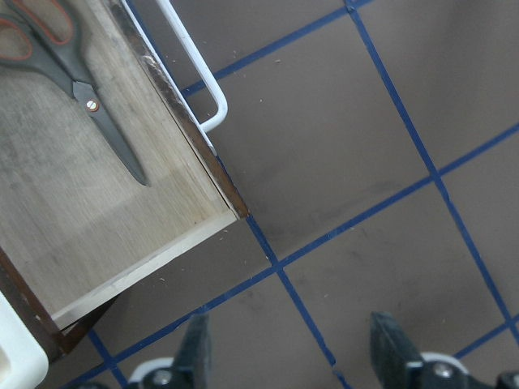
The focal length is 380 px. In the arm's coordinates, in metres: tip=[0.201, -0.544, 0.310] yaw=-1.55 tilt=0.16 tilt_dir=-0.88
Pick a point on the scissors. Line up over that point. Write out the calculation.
Scissors: at (45, 52)
Spot straight below the gripper: (242, 240)
Offset right in the image ≈ -0.168 m
Offset up in the image ≈ 0.179 m
Image right, in the arm's axes = (cos(yaw), sin(yaw)) = (cos(-1.55), sin(-1.55)) = (0.021, -1.000)
Image up, in the arm's axes = (-sin(yaw), cos(yaw)) = (1.000, 0.021)
Move = offset right × image right + offset up × image up = -0.168 × (0.021, -1.000) + 0.179 × (1.000, 0.021) = (0.175, 0.172) m
Goal = tip + move = (0.201, -0.544) + (0.175, 0.172) = (0.376, -0.372) m
Distance to move = √(0.175² + 0.172²) = 0.245 m
Lined up before moving (within 0.02 m)? 0.245 ≥ 0.02, so no
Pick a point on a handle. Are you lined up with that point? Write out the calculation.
Handle: at (51, 18)
Spot straight below the gripper: (242, 240)
Offset right in the image ≈ -0.168 m
Offset up in the image ≈ 0.211 m
Image right, in the arm's axes = (cos(yaw), sin(yaw)) = (cos(-1.55), sin(-1.55)) = (0.021, -1.000)
Image up, in the arm's axes = (-sin(yaw), cos(yaw)) = (1.000, 0.021)
Move = offset right × image right + offset up × image up = -0.168 × (0.021, -1.000) + 0.211 × (1.000, 0.021) = (0.207, 0.172) m
Goal = tip + move = (0.201, -0.544) + (0.207, 0.172) = (0.408, -0.372) m
Distance to move = √(0.207² + 0.172²) = 0.269 m
Lined up (within 0.02 m)? 0.269 ≥ 0.02, so no
